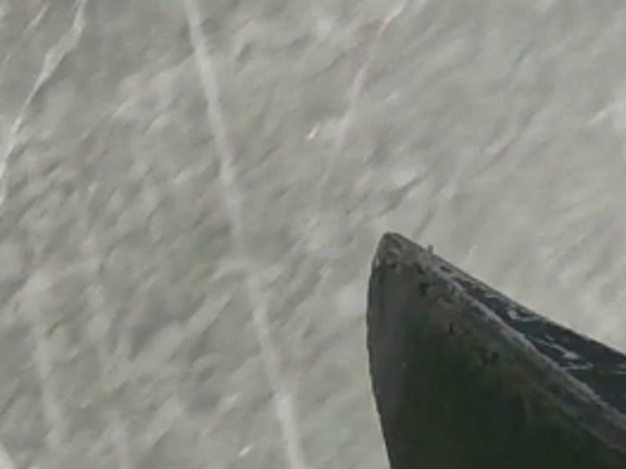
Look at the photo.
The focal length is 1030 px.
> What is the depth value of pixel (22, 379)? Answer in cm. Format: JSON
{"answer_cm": 44.6}
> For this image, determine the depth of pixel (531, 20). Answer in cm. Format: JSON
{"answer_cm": 58.6}
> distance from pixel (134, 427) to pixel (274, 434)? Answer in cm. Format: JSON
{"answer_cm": 6.6}
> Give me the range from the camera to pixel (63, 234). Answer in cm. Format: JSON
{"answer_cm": 46.4}
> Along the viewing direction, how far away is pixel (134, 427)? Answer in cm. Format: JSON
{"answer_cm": 46.3}
